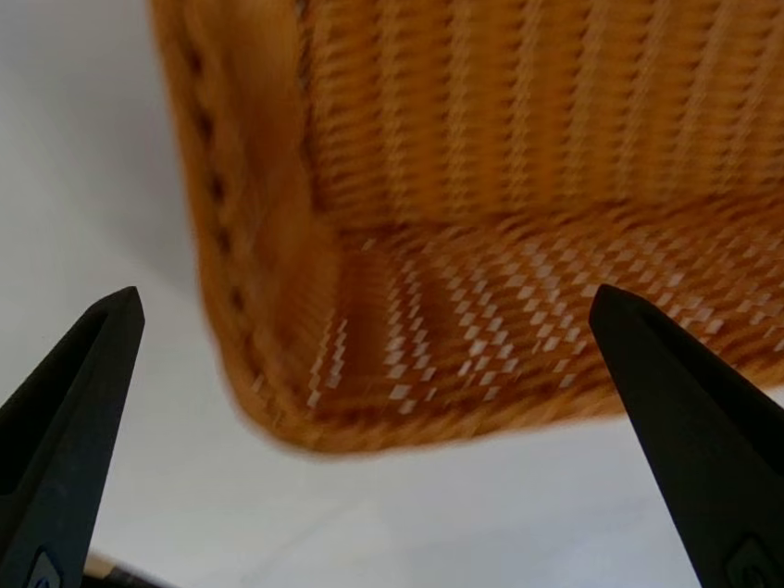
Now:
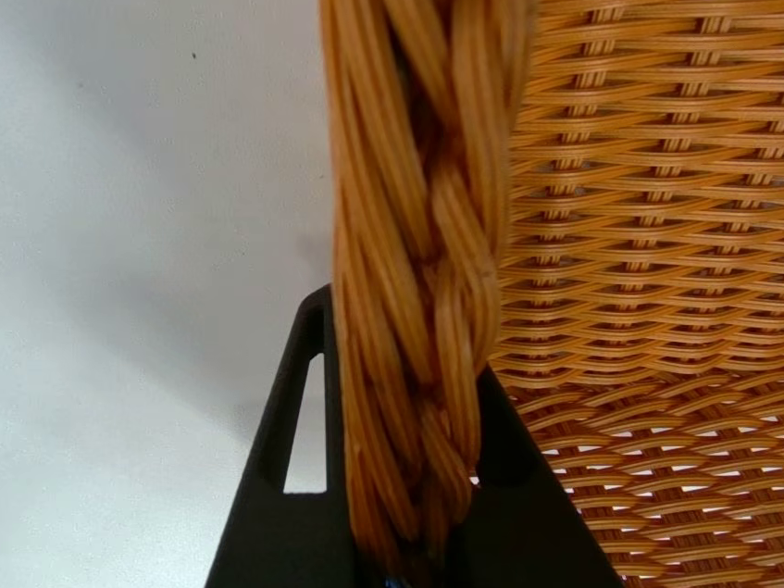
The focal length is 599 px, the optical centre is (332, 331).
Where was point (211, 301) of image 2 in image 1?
hidden
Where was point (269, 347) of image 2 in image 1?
hidden
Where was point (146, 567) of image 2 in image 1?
[152, 422]
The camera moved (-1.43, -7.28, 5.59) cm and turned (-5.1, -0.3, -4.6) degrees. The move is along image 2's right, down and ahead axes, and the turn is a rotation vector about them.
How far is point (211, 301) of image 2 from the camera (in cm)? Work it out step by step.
Same point in image 1: hidden, so can't triangulate
Estimated depth ~ 15.2 cm
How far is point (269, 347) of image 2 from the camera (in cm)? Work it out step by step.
Same point in image 1: hidden, so can't triangulate
Estimated depth ~ 16.3 cm
